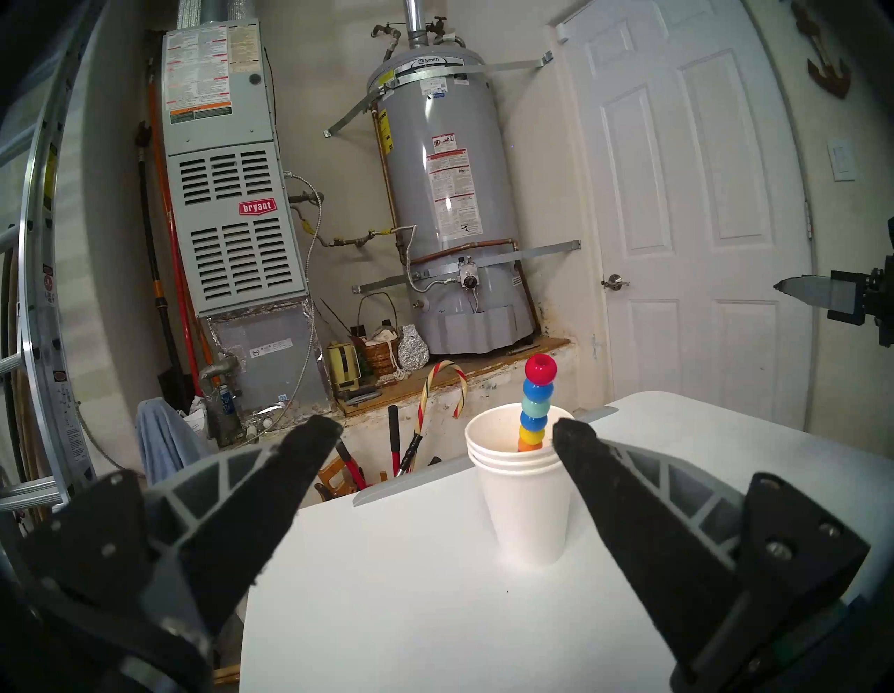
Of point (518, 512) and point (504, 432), point (518, 512) is lower.
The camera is 26 cm above the table.
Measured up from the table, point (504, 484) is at 9 cm.
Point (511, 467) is 11 cm above the table.
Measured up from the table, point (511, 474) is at 11 cm.
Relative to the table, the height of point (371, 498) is 0 cm.
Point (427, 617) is 0 cm above the table.
